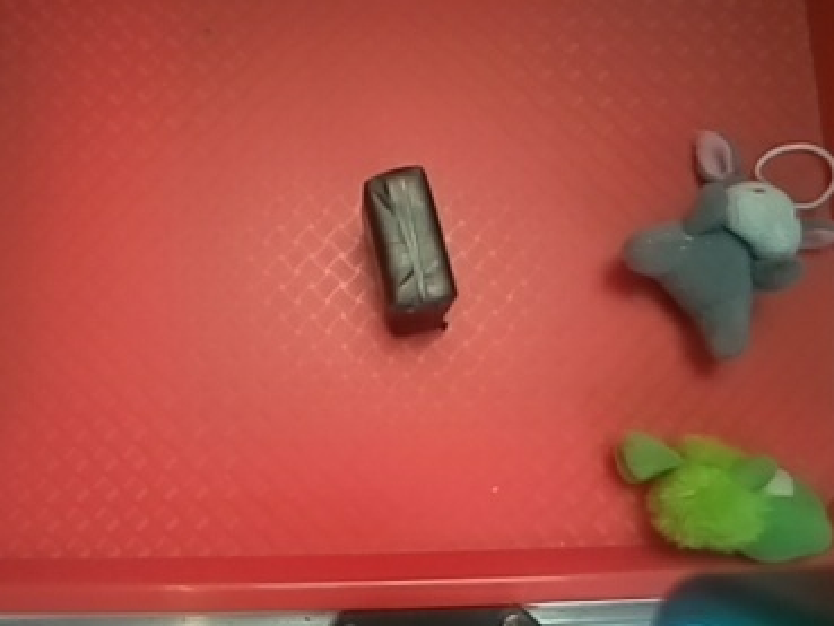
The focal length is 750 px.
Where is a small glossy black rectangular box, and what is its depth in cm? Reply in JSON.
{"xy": [410, 249], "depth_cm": 23.9}
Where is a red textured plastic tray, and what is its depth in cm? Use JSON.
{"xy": [102, 457], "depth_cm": 28.0}
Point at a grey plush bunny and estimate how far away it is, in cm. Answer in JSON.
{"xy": [731, 249], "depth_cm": 26.2}
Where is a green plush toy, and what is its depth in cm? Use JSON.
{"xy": [726, 500], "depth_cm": 26.3}
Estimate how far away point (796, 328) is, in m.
0.290
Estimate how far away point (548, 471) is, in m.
0.284
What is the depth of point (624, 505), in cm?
28.4
